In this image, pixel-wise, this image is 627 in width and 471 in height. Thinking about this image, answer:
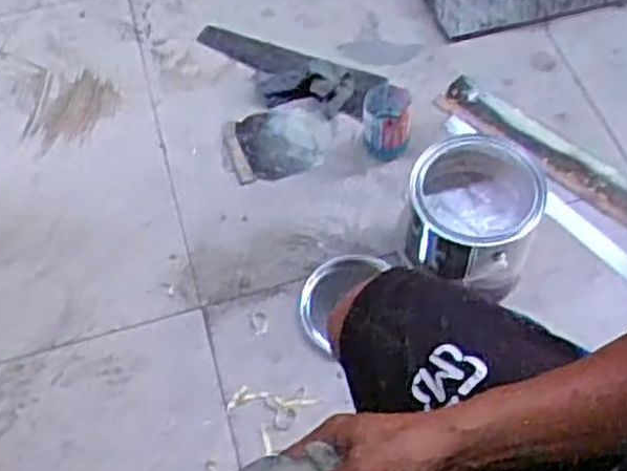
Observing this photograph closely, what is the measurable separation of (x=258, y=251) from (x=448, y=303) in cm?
44.0

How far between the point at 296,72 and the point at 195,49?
17.0 centimetres

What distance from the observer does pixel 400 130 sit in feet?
3.36

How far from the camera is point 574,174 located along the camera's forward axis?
41.54 inches

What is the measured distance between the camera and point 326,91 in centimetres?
113.3

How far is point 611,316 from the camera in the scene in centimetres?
94.1

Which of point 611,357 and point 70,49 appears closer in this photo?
point 611,357

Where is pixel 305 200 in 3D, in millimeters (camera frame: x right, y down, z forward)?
(-10, -45, 1062)

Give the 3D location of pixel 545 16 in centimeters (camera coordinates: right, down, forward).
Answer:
(35.4, -33.4, 122.5)

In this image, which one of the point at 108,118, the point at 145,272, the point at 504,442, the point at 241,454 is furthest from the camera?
the point at 108,118

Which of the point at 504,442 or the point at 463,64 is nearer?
the point at 504,442

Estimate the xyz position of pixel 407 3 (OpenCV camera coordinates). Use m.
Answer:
(0.142, -0.350, 1.217)

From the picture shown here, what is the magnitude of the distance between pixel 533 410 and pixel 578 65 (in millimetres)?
781

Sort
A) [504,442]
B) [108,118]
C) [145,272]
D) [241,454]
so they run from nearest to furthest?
[504,442] → [241,454] → [145,272] → [108,118]

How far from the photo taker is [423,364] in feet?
1.95

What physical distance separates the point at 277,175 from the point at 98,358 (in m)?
0.33

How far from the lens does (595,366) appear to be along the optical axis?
526 mm

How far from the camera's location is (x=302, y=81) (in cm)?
113.6

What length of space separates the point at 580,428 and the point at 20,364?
675 mm

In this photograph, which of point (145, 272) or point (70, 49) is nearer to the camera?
point (145, 272)

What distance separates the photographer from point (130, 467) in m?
0.89

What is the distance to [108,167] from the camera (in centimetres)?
109.4

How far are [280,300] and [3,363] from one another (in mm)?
330
